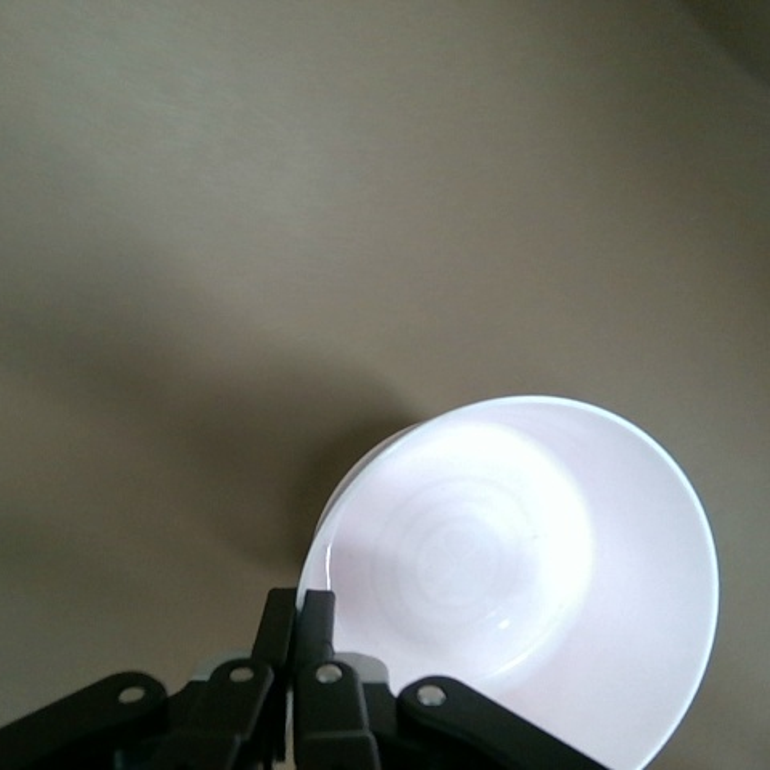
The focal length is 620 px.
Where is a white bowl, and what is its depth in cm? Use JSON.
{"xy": [517, 549], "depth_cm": 19.8}
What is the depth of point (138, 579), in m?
0.320
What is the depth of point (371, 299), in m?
0.323
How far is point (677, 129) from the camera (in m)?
0.328
